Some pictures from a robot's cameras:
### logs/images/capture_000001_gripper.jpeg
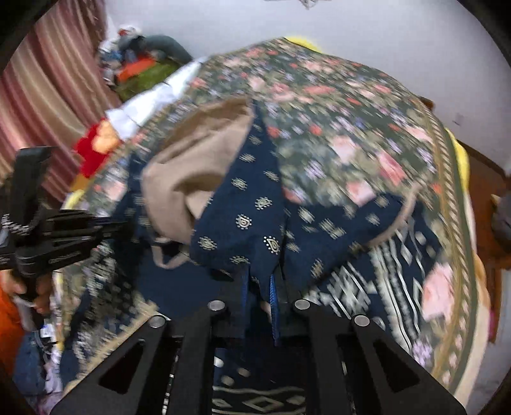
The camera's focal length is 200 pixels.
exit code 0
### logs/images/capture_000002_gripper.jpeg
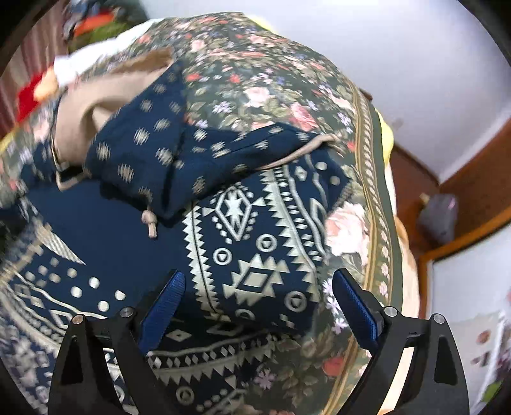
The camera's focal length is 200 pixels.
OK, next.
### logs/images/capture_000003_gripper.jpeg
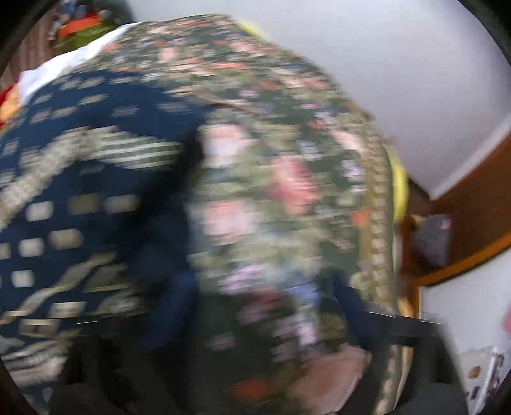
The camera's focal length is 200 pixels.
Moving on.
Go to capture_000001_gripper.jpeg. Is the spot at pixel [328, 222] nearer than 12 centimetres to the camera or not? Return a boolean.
false
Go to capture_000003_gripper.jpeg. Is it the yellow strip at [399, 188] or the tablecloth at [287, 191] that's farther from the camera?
the yellow strip
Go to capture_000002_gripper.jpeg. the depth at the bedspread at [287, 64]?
approx. 32.6 centimetres
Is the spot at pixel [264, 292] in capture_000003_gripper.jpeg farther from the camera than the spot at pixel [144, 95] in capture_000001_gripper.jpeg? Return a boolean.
false
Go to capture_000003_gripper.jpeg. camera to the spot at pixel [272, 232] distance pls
approx. 14.7 centimetres
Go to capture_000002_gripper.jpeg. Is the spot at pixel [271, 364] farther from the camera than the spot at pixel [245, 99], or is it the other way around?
the spot at pixel [245, 99]
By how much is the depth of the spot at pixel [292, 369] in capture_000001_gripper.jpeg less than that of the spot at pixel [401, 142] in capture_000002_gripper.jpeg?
117.0 centimetres
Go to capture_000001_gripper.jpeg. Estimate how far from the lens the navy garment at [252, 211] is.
approx. 13.7 centimetres
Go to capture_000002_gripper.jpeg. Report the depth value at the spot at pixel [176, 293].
approx. 9.0 centimetres
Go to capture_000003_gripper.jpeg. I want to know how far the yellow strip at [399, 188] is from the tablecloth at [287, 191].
approx. 22.6 centimetres
